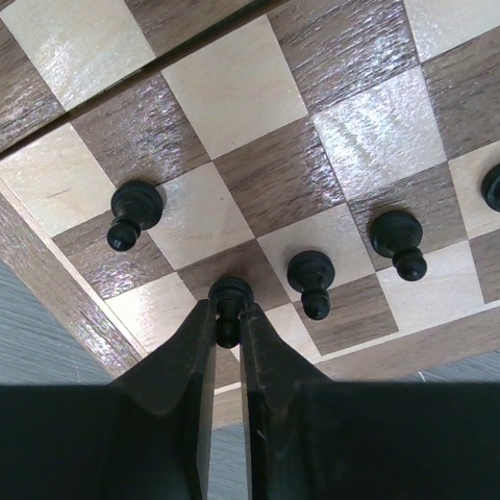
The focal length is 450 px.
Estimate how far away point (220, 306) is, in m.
0.15
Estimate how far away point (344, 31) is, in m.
0.11
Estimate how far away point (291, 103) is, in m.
0.12
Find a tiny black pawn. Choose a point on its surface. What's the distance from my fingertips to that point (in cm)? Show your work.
Where the fingertips would meet: pixel (225, 310), depth ≈ 14.9 cm
Tiny black pawn: pixel (138, 203), depth ≈ 13.3 cm
Forward = object depth - fingertip depth = 13.3 - 14.9 = -1.6 cm
Right of the fingertips ≈ -2.6 cm
Down from the fingertips ≈ -3.3 cm
Distance = √(forward² + right² + down²) = √((-1.6)² + (-2.6)² + (-3.3)²) = 4.5 cm
